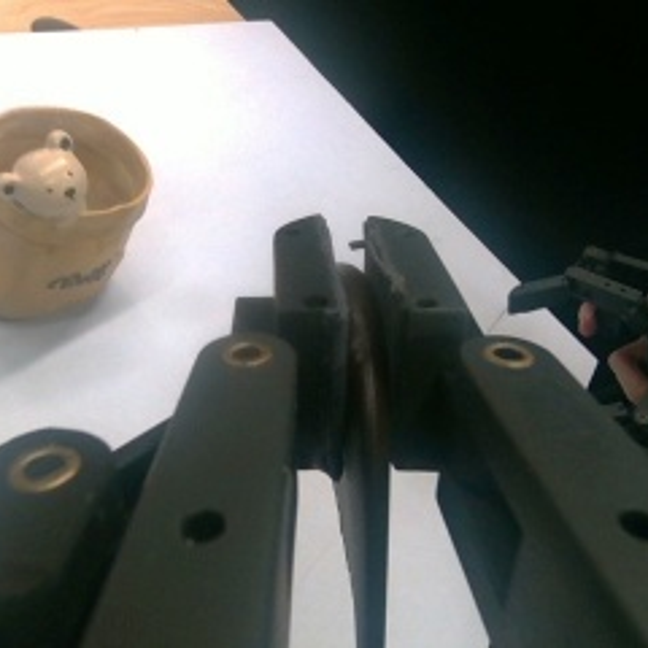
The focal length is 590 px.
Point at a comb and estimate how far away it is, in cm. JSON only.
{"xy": [360, 417], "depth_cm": 9.3}
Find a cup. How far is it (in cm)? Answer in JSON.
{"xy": [47, 225], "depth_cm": 24.2}
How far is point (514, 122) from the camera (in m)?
0.728
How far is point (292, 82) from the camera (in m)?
0.584
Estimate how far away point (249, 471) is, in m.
0.062
